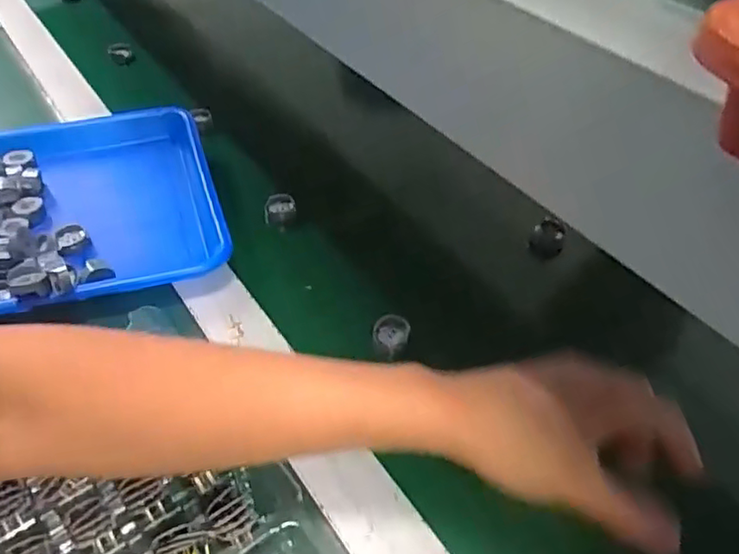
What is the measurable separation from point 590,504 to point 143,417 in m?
0.234

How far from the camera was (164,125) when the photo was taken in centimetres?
64.0

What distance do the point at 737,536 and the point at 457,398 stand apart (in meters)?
0.596

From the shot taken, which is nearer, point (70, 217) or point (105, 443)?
point (105, 443)

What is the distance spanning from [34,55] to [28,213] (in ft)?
1.435

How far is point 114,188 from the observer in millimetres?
597

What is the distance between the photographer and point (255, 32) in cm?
122.7

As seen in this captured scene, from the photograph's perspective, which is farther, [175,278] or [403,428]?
[175,278]

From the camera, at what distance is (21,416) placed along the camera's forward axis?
0.277 metres

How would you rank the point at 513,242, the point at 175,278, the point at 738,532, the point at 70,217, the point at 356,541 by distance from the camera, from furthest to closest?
the point at 513,242
the point at 738,532
the point at 70,217
the point at 175,278
the point at 356,541

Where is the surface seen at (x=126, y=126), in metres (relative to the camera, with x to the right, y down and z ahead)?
(-0.253, -0.157, 0.632)

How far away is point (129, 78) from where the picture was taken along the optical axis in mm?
1119

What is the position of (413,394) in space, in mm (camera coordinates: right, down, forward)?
(22, 63, 345)

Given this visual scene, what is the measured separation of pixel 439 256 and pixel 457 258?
0.036 m

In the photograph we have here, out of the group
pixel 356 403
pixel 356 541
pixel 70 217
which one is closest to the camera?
pixel 356 403

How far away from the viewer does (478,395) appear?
354 mm

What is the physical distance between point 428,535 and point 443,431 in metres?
0.086

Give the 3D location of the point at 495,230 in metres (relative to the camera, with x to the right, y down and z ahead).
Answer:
(0.220, -0.083, 1.182)

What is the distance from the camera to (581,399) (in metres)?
0.362

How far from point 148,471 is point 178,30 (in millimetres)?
1135

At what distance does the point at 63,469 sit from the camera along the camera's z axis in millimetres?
297

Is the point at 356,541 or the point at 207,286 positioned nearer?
the point at 356,541

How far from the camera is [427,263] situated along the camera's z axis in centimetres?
120.8
